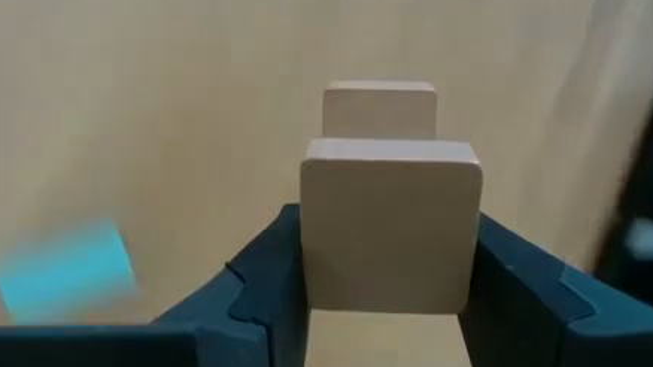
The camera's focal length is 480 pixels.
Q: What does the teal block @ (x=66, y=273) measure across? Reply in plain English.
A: From the image, the width of the teal block @ (x=66, y=273) is estimated at 0.046 m.
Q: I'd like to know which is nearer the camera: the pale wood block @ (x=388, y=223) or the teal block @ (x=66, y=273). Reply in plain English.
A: Depth-wise, of the pale wood block @ (x=388, y=223) and the teal block @ (x=66, y=273), the nearer is the pale wood block.
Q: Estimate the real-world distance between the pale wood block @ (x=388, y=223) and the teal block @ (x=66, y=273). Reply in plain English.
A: The teal block @ (x=66, y=273) lies at a distance from the pale wood block @ (x=388, y=223) of about 0.243 m.
